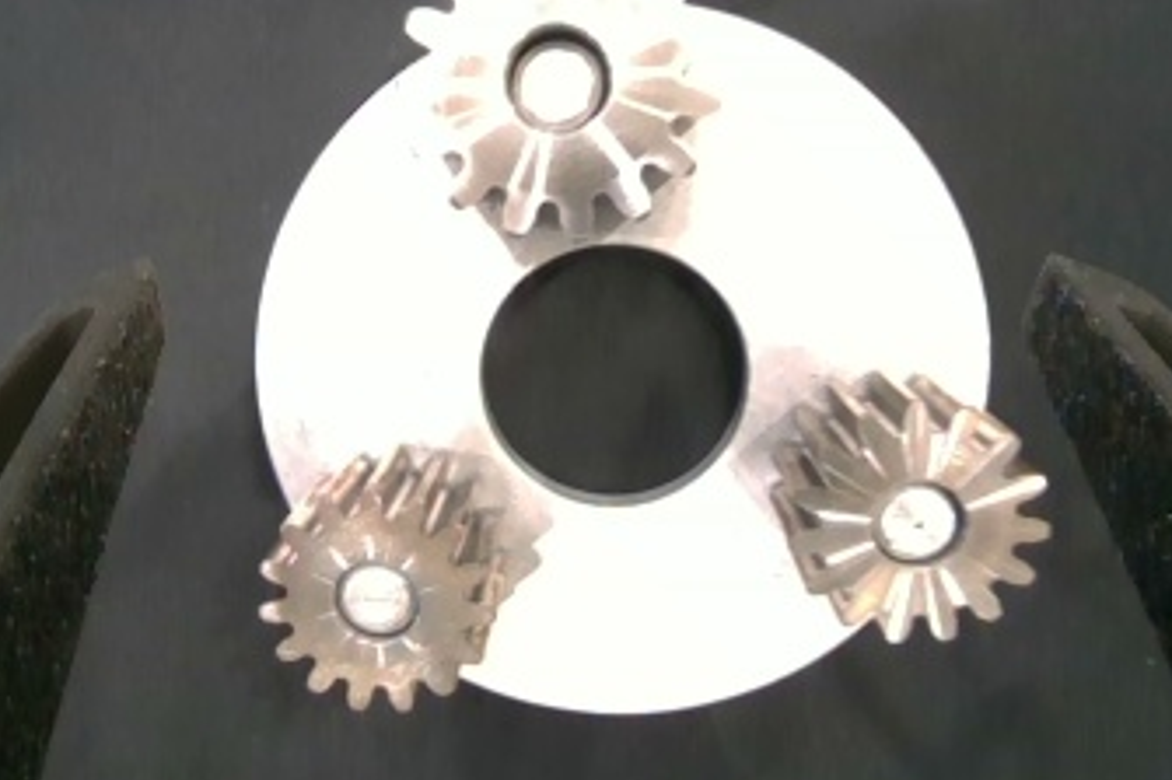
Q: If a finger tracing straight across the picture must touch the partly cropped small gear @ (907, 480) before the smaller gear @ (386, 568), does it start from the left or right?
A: Right
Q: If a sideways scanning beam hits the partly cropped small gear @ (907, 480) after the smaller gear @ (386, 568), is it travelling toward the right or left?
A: Right
